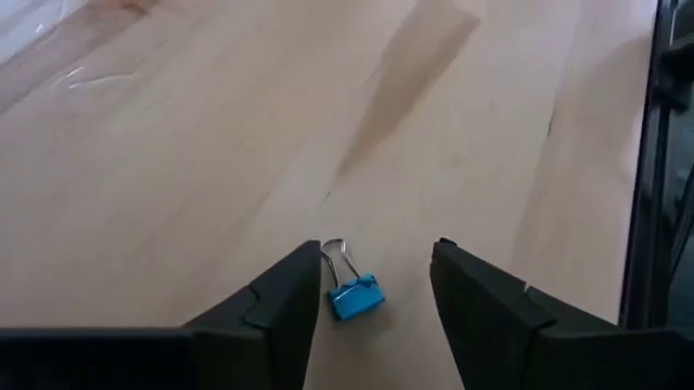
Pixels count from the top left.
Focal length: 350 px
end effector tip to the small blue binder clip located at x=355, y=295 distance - 0.6 in.
